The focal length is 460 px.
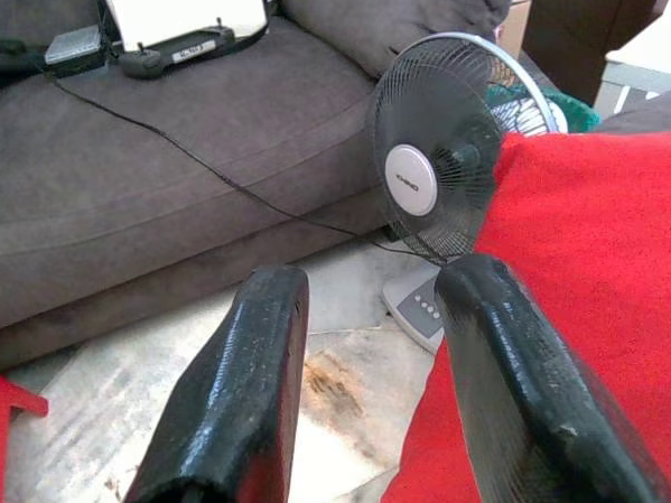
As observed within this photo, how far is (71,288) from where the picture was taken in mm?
715

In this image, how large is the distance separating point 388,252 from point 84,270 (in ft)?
1.99

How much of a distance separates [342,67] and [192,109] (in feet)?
0.86

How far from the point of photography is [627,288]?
0.25m

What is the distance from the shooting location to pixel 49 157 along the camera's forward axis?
0.67 metres

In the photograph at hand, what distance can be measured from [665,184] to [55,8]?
102.6cm

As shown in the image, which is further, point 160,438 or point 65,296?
point 65,296

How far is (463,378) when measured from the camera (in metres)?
0.09

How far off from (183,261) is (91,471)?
37.6 cm

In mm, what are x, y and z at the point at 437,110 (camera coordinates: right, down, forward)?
(126, -175, 566)

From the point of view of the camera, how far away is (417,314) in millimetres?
873

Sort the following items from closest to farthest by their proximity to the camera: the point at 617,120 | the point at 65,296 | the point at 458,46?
the point at 617,120 → the point at 458,46 → the point at 65,296

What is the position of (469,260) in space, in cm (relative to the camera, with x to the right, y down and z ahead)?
(2.8, 0.2, 9.6)

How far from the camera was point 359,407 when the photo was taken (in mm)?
796

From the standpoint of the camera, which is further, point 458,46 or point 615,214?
point 458,46

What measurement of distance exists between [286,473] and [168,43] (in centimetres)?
85.0

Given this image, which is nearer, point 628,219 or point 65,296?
point 628,219

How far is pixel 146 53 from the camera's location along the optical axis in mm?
743

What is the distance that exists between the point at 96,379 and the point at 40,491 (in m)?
0.20

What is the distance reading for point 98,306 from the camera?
2.595 ft

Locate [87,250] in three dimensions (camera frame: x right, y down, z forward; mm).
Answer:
(-368, -2, 684)

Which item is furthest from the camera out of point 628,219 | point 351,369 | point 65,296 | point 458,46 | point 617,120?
point 351,369

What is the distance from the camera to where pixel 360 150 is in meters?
0.77
